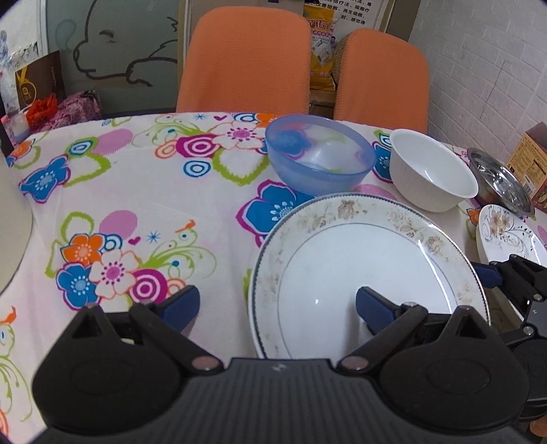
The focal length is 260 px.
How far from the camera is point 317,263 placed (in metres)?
0.17

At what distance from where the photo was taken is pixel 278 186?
9.12 inches

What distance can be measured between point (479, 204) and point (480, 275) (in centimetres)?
18.4

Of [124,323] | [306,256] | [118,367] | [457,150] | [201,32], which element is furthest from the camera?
[201,32]

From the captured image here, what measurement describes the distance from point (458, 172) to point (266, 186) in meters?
0.23

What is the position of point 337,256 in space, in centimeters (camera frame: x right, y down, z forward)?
(4.0, 2.1, 18.0)

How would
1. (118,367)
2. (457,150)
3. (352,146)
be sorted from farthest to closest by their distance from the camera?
1. (457,150)
2. (352,146)
3. (118,367)

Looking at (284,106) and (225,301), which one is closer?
(225,301)

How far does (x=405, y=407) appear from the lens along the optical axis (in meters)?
0.04

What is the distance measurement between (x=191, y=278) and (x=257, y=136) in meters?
0.19

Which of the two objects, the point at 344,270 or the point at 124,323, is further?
the point at 344,270

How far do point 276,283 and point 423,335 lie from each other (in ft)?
0.30

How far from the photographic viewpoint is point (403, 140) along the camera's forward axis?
26.0 centimetres

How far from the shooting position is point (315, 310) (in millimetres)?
155

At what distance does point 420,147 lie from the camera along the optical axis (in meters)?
0.27

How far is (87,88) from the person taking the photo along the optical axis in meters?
0.92

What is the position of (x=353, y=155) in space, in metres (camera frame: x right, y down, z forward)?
(0.069, -0.069, 0.235)

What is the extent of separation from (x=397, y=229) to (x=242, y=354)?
151 millimetres

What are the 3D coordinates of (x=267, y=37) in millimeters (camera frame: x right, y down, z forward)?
(-40, -524, 562)

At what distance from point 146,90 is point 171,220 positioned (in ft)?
4.19

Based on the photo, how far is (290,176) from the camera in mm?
203

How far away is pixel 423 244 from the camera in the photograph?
18.9 centimetres
